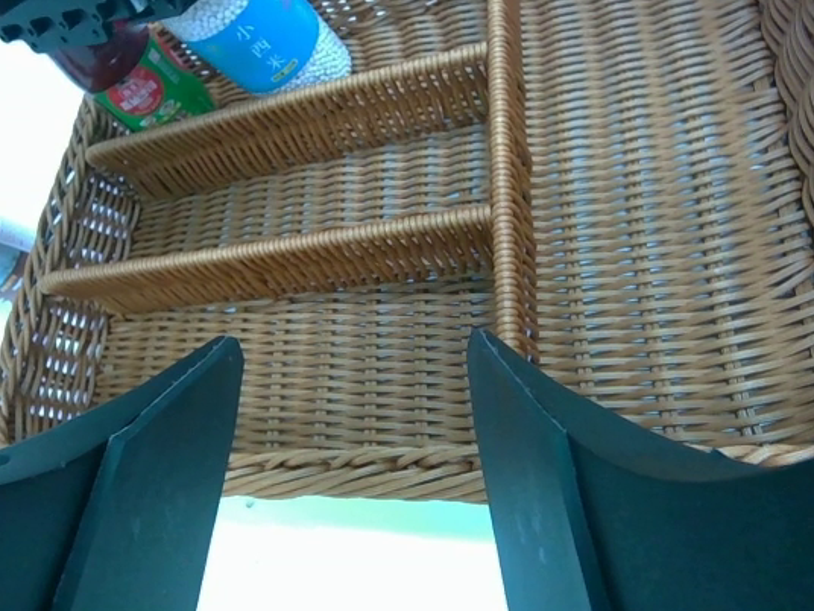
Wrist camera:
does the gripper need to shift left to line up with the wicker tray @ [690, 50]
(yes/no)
No
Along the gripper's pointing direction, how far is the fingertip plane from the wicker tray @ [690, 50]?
17.4 centimeters
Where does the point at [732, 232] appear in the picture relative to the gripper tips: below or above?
Above
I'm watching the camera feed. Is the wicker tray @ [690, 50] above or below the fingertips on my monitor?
Above
